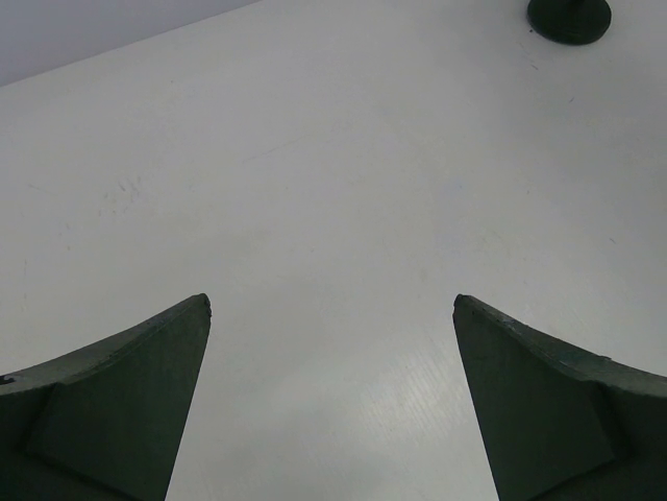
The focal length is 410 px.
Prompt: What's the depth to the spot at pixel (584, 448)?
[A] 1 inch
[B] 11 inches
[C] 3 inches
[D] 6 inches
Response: [C] 3 inches

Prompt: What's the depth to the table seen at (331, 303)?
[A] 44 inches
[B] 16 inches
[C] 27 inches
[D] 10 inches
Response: [B] 16 inches

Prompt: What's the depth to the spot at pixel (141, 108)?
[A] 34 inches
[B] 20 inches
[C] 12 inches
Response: [B] 20 inches

